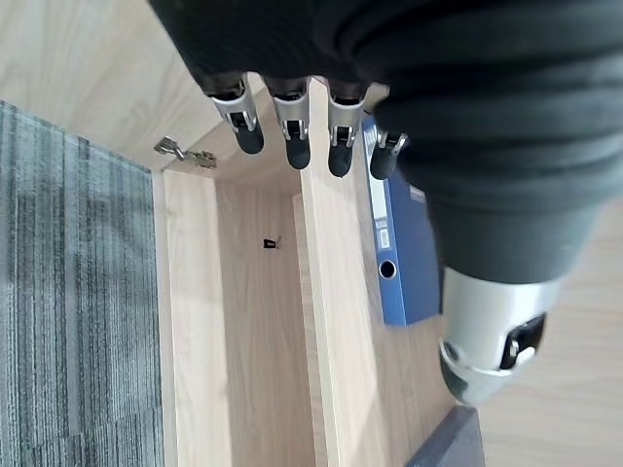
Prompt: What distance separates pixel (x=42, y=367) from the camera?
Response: Approx. 48.5 centimetres

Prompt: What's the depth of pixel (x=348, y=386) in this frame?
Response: Approx. 35.7 centimetres

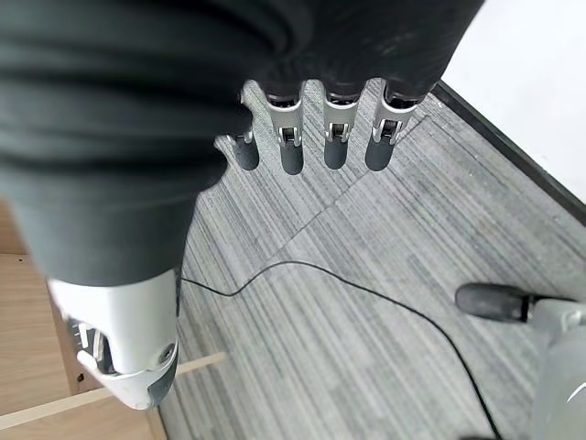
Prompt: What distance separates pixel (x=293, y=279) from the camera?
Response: Approx. 75.5 centimetres

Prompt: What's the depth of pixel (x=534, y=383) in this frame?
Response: Approx. 49.8 centimetres

